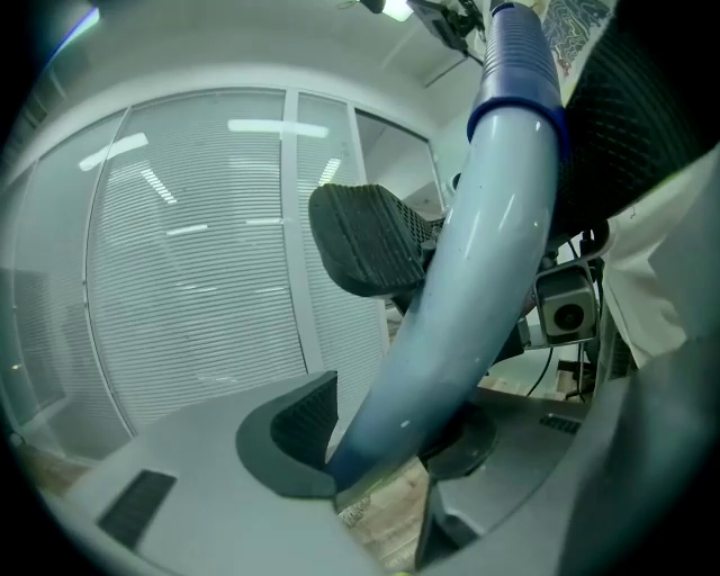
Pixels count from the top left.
Q: At what distance from the camera does pixel (309,182) appear? (Unit: millimeters) Answer in a sentence.
A: In camera coordinates, pixel (309,182) has a depth of 867 mm.
Q: Estimate the distance between the camera and pixel (254,240). (Unit: millimeters) Answer in a sentence.
A: Relative to the camera, pixel (254,240) sits at a depth of 742 mm.
Q: Looking at this photo, what's the depth of pixel (419,178)? (Unit: millimeters) Answer in a sentence.
A: The z-distance from the camera to pixel (419,178) is 2251 mm.
Q: What distance is pixel (316,314) from the camera at? (Unit: millimeters) Answer in a sentence.
A: Pixel (316,314) is at a depth of 886 mm.
Q: What's the camera's distance to pixel (306,284)? (Unit: millimeters) Answer in a sentence.
A: Measured from the camera, pixel (306,284) is 856 mm away.
